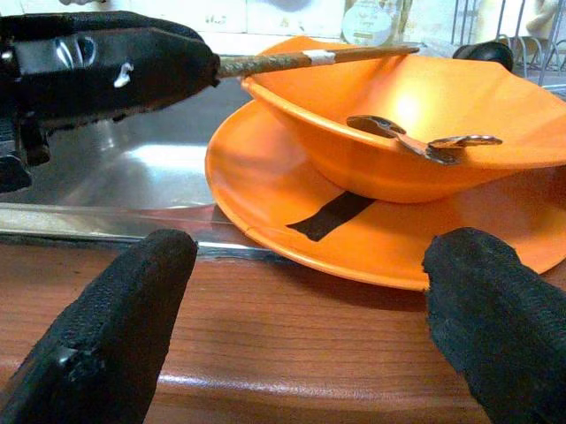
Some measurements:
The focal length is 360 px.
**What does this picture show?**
A close-up view of an orange bowl resting on an orange plate at the edge of a metal sink, with a brown wooden surface in front and dark gripper parts around the edges.

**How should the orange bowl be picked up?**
Grip it gently by the rim and lift it straight up, keeping it level so nothing resting on it falls off.

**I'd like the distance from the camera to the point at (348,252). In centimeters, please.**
15.8 cm

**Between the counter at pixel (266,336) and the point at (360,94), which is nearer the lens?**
the counter at pixel (266,336)

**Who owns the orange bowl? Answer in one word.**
Unknown

